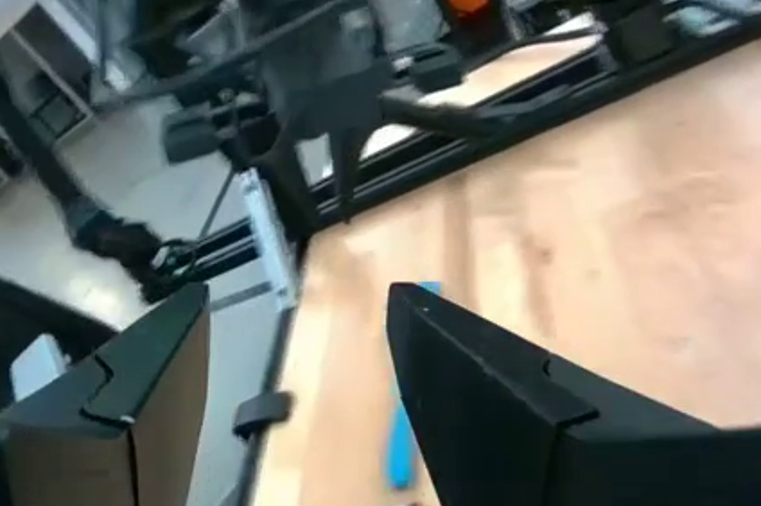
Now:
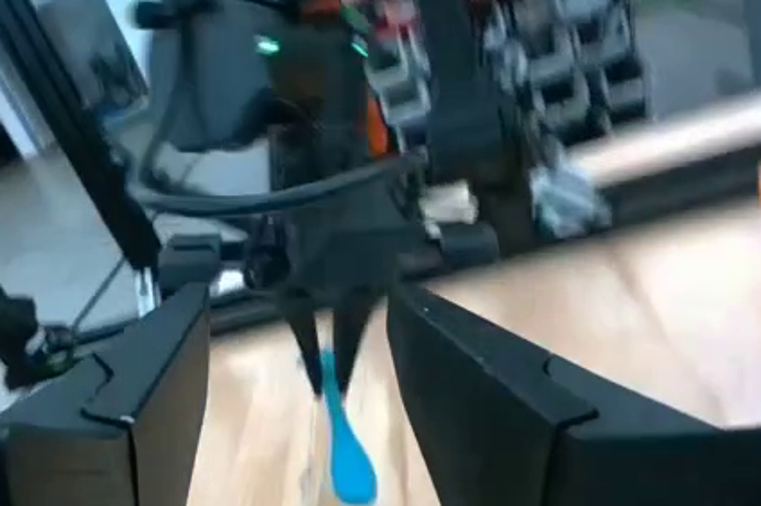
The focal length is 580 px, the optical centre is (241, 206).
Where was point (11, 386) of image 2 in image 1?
[149, 300]
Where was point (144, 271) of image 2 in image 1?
[250, 172]
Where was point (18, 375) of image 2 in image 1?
[151, 291]
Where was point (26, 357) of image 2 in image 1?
[154, 275]
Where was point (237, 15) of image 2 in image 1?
moved
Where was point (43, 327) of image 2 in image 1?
[165, 245]
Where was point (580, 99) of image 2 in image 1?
out of view
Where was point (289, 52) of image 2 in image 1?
moved
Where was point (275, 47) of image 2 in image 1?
moved
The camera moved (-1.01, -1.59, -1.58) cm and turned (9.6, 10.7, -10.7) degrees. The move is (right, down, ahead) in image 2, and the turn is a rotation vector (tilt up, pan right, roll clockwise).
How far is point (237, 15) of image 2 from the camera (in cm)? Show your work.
In image 1: it moved, so can't triangulate
Depth by eye: about 22.9 cm
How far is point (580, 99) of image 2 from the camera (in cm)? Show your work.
In image 1: out of view, so can't triangulate
Depth by eye: about 196.6 cm
